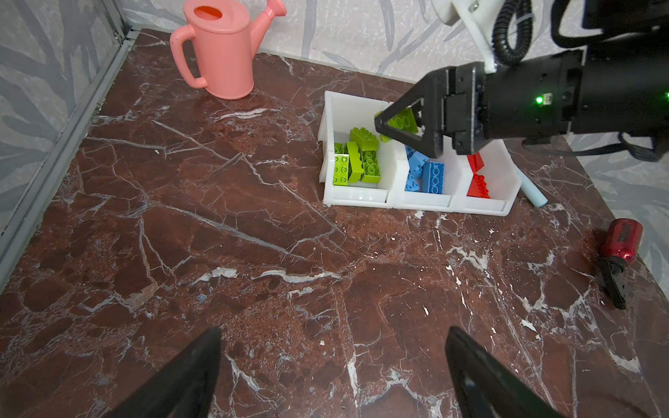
Please report the distance between the lens and the spot at pixel (450, 184). I need it in mm. Just the number. 422
Judging by depth only, is the spot at pixel (350, 131) nearer to the viewer than the spot at pixel (405, 275)? no
Please report the distance between the lens and the spot at pixel (389, 199). I need it in mm. Just the number. 385
